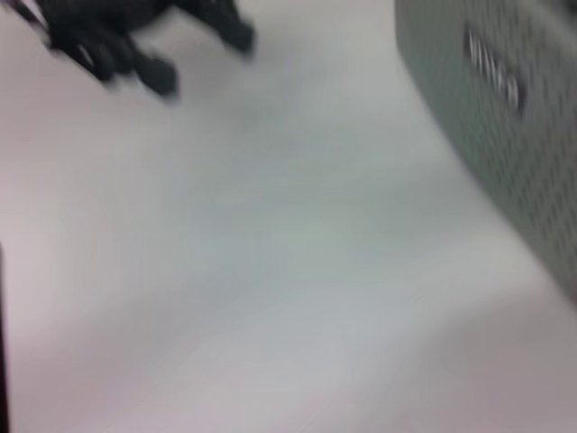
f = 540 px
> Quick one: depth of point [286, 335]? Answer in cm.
32.6 centimeters
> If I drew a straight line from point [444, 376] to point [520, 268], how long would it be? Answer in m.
0.081 meters
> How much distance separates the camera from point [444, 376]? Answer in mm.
298 millimeters
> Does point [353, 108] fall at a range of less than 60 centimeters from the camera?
yes
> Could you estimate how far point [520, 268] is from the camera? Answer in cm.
32.4 centimeters
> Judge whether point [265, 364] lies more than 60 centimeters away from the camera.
no
